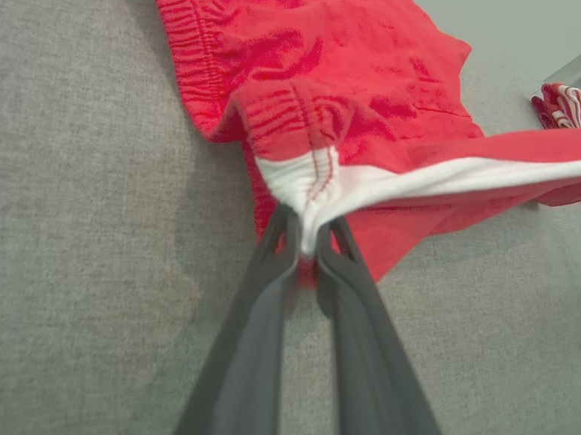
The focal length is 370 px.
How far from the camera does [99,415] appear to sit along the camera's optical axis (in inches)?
4.27

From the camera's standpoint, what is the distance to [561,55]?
0.964 meters

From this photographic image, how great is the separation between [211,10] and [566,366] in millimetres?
310

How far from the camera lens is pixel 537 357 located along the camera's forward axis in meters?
0.231

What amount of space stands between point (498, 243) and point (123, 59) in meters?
0.247

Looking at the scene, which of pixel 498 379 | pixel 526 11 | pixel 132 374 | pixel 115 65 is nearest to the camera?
pixel 132 374

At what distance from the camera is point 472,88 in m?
0.329

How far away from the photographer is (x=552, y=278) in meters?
0.272

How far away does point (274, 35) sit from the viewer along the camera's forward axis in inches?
6.16

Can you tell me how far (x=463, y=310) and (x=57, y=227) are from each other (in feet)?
0.649

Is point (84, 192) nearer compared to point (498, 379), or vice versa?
point (84, 192)

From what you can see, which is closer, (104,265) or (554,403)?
(104,265)

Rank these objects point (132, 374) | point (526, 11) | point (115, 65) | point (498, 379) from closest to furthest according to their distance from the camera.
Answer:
point (132, 374)
point (115, 65)
point (498, 379)
point (526, 11)

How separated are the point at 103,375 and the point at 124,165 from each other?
0.069 meters

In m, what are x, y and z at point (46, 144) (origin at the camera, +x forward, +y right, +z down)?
(0.121, -0.082, -0.025)

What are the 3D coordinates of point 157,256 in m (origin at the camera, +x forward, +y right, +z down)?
(0.129, -0.046, 0.014)

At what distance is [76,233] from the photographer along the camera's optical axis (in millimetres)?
118

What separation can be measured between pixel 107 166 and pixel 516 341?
9.54 inches

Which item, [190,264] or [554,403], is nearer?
[190,264]

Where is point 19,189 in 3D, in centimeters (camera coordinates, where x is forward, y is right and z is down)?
(11.3, -8.5, -0.9)

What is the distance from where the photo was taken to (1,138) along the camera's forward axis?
11.4 centimetres

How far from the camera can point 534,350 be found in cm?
23.1

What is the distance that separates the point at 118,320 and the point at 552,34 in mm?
1196
